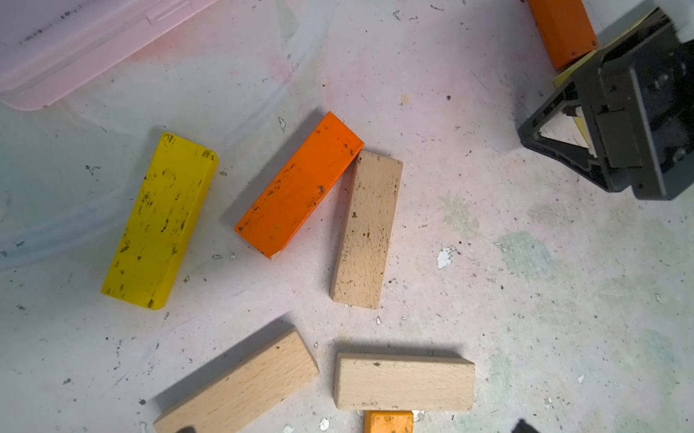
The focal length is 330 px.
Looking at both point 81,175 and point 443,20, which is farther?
point 443,20

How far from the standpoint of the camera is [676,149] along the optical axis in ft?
0.453

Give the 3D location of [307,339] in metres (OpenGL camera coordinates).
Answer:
(-0.025, -0.073, -0.200)

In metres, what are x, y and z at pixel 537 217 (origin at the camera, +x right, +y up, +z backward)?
(0.139, -0.002, -0.234)

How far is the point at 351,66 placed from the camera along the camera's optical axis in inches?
8.76

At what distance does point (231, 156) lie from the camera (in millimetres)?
204

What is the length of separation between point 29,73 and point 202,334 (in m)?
0.149

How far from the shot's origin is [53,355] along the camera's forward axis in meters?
0.178

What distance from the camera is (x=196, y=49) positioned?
20.8 centimetres

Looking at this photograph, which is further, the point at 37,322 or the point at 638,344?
the point at 638,344

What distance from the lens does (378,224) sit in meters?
0.201

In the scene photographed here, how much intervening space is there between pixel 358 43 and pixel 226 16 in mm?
82

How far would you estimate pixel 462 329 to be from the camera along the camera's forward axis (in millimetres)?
217

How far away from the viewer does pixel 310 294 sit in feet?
0.668

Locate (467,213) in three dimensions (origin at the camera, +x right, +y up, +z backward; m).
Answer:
(0.084, 0.001, -0.226)

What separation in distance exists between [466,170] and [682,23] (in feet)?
0.381

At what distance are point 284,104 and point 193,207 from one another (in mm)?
81

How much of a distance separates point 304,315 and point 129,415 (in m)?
0.110

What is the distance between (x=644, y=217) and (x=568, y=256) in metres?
0.074

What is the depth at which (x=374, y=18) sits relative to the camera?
22.8 cm
